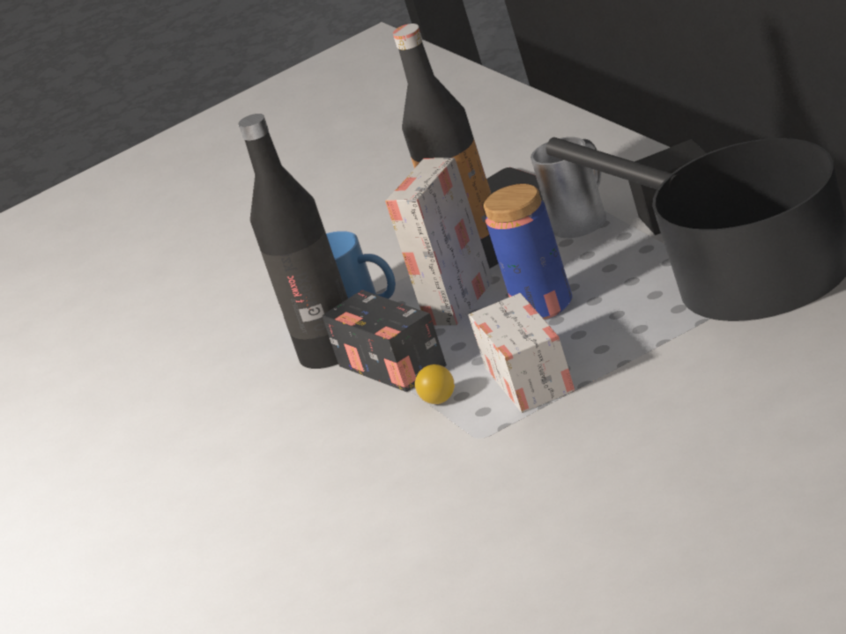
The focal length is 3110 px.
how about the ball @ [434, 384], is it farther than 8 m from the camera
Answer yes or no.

no

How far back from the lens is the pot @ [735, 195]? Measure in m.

3.47 m

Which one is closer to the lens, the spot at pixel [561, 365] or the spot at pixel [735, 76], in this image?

the spot at pixel [561, 365]

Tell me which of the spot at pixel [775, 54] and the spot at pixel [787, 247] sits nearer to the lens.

the spot at pixel [787, 247]

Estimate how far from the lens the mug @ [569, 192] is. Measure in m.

3.59 m

